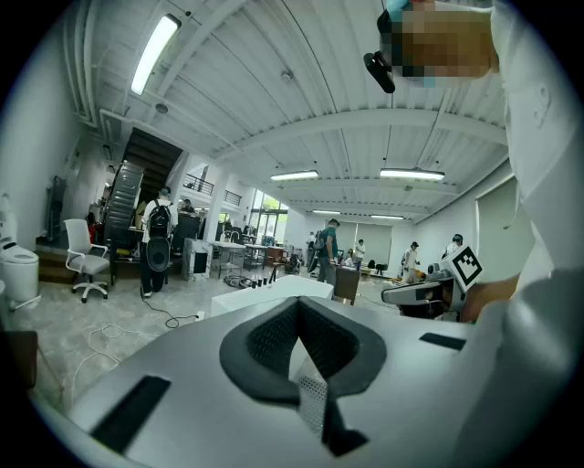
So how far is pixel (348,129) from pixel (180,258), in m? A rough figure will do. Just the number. 4.1
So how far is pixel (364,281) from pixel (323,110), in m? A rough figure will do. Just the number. 5.6
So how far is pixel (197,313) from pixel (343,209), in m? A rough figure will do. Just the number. 5.0
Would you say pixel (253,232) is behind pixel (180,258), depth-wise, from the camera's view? yes
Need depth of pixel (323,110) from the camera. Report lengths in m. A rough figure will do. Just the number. 1.5
